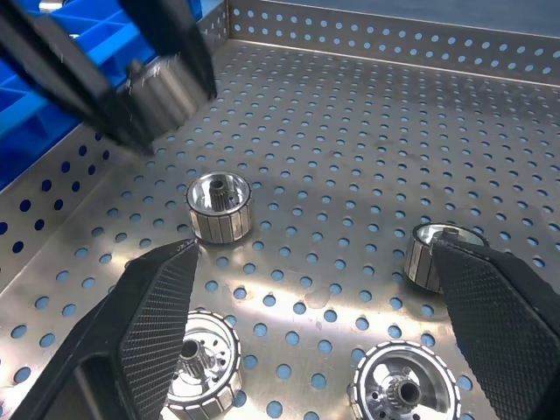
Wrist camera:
would the metal roller at 219,197 be more than 2 centimeters across
Answer yes or no.
=> yes
Estimate the distance from the camera to the metal roller at 219,197. (in centimetres)
=> about 18.8 centimeters
